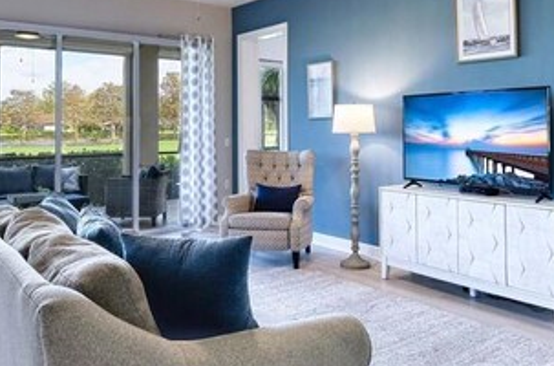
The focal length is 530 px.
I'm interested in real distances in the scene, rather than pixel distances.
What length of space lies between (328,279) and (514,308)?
143 centimetres

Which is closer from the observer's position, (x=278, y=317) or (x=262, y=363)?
(x=262, y=363)

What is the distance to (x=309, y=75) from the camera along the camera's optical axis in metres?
5.76

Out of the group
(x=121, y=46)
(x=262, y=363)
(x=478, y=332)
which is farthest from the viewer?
(x=121, y=46)

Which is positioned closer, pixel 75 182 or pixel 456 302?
pixel 456 302

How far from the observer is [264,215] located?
493cm

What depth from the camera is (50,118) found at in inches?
221

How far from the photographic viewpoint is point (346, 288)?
4238mm

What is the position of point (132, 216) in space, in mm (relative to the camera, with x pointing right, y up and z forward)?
(-1680, -362, 6300)

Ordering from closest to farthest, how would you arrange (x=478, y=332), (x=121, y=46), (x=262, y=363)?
(x=262, y=363)
(x=478, y=332)
(x=121, y=46)

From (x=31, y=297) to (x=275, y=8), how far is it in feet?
17.5

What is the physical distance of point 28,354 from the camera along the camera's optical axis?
4.90ft

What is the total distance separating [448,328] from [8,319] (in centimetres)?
254

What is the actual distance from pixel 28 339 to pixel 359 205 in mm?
4089

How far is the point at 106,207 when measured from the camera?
6.14 m

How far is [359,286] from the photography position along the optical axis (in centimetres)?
429

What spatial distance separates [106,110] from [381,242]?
343cm

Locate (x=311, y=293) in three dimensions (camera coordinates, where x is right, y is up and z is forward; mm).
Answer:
(264, -806, 4111)

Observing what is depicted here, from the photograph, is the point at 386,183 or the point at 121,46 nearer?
the point at 386,183

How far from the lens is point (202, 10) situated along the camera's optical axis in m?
6.50

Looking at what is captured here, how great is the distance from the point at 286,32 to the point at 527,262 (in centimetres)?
376

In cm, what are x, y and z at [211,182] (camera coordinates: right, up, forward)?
(-80, 4, 655)

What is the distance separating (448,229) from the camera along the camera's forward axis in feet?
12.8
